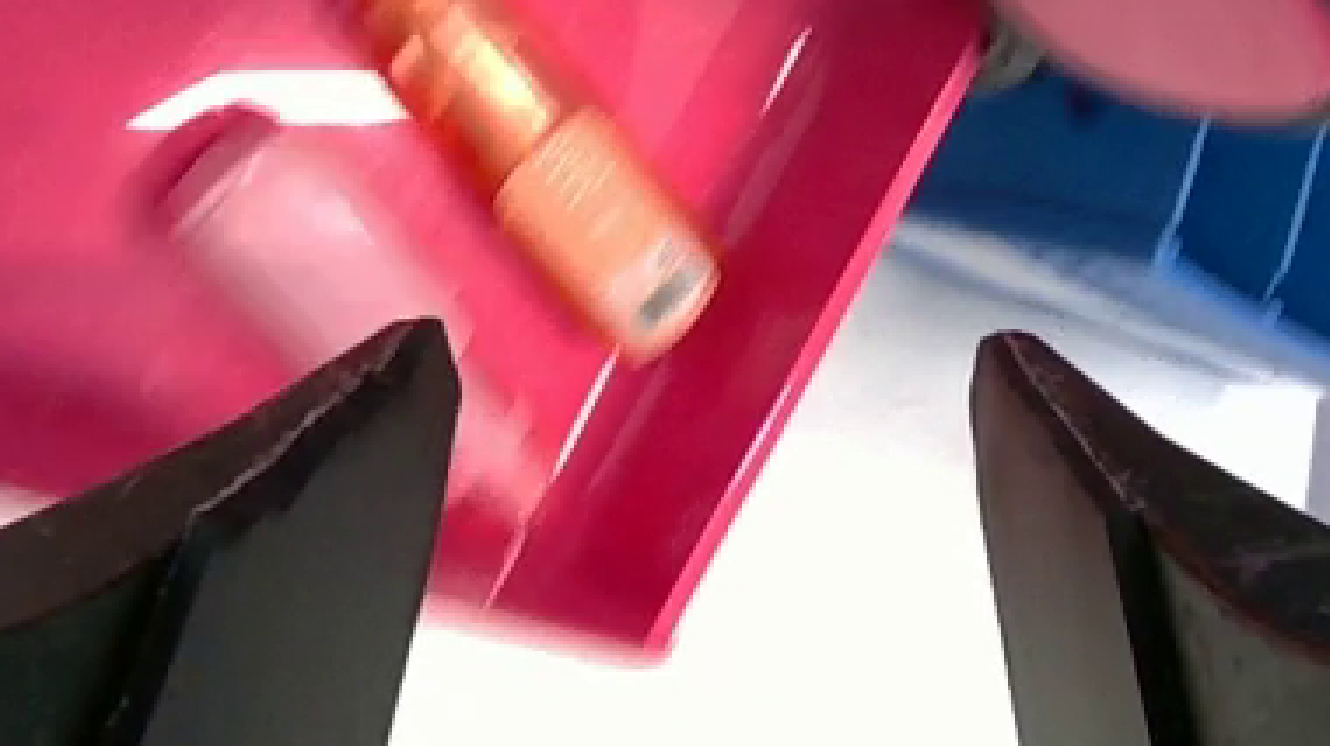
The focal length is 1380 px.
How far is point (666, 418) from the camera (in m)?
0.247
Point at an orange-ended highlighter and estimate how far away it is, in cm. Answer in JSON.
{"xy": [568, 190], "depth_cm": 22.1}
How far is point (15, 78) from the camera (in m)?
0.171
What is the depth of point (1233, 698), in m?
0.063
